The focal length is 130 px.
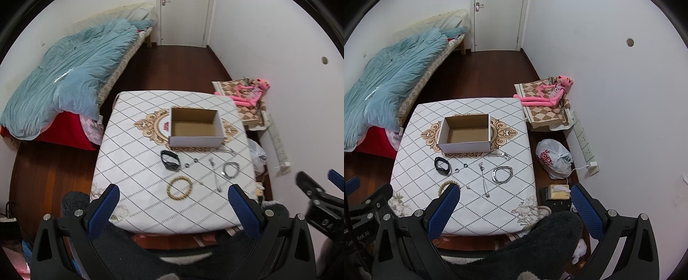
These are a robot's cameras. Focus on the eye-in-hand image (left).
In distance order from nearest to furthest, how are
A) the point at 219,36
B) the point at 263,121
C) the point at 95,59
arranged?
1. the point at 95,59
2. the point at 263,121
3. the point at 219,36

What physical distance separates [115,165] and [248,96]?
100.2 centimetres

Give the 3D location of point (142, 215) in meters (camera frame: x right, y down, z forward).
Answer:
(-0.088, 0.202, 0.342)

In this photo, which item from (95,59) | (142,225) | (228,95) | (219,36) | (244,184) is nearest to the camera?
(142,225)

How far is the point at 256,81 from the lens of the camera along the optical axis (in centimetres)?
74.7

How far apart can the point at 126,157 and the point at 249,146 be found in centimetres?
80.1

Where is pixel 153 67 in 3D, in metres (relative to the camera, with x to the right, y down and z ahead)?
(-0.248, -1.017, 1.492)

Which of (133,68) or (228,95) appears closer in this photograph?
(228,95)

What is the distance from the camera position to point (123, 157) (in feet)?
1.401

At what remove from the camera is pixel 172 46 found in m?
1.920

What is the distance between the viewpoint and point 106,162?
413 millimetres

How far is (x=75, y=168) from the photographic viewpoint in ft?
2.740

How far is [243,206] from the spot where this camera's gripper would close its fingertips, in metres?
0.073

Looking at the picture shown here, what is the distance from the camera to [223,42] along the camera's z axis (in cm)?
132.0

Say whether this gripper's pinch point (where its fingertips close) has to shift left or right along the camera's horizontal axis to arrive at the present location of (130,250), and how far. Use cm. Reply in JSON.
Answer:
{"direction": "left", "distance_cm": 11.2}

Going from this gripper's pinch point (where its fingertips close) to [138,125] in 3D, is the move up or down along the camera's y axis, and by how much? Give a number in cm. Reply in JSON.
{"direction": "up", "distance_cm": 11.5}

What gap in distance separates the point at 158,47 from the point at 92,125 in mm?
2142

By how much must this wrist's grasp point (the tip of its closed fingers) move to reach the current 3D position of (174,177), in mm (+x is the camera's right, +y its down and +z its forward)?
(4, 62, 269)

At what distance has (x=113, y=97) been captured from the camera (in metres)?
1.200

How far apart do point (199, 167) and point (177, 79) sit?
125.5cm

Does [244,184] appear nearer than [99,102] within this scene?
Yes

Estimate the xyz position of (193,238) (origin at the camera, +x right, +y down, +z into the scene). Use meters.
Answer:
(0.125, 0.554, 0.647)

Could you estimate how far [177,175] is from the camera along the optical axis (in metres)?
0.406

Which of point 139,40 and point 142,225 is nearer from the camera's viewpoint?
point 142,225

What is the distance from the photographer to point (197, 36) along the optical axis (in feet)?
5.785

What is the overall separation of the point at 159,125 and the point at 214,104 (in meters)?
0.275

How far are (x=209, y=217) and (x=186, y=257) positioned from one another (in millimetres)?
150
